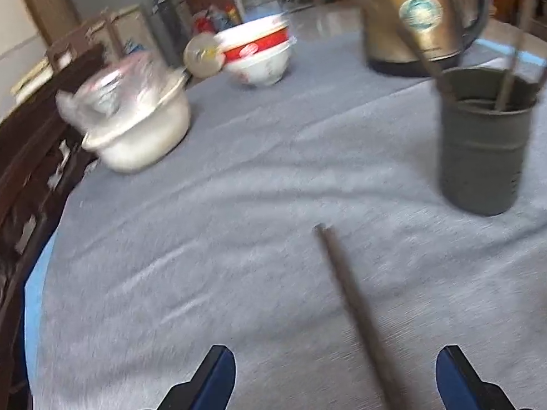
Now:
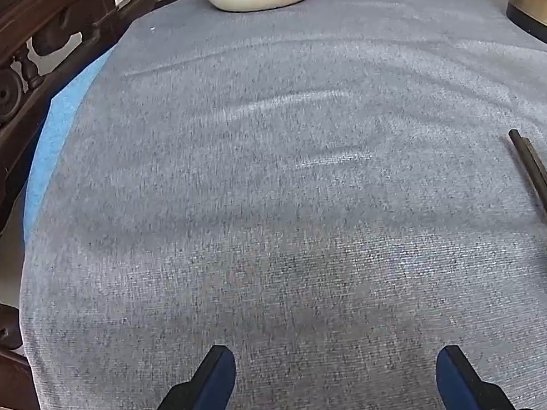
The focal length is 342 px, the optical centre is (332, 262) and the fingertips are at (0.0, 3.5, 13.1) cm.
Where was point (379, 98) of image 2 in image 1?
[219, 236]
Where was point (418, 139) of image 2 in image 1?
[243, 267]
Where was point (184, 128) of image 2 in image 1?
[104, 301]
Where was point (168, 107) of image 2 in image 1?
[95, 284]
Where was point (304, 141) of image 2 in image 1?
[168, 297]
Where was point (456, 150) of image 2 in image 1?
[271, 266]
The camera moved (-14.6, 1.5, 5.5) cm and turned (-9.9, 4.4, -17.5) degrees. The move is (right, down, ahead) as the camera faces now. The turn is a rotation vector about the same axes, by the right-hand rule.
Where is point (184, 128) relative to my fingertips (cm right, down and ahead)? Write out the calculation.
Match in image 1: (104, 301)
Lens distortion: too large to triangulate
Estimated depth ≈ 21.8 cm
Right of the camera ≈ -10.7 cm
Down from the camera ≈ -9.8 cm
From the fingertips = (right, down, depth) - fingertips = (-10.7, -9.8, 21.8) - (0.0, 3.5, 13.1) = (-10.7, -13.3, 8.7) cm
Is that point where the fingertips would close? no
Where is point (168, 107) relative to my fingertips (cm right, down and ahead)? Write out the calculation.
Match in image 1: (95, 284)
Lens distortion: too large to triangulate
Estimated depth ≈ 23.1 cm
Right of the camera ≈ -13.2 cm
Down from the camera ≈ -12.4 cm
From the fingertips = (right, down, depth) - fingertips = (-13.2, -12.4, 23.1) - (0.0, 3.5, 13.1) = (-13.2, -15.9, 10.0) cm
Is that point where the fingertips would close? no
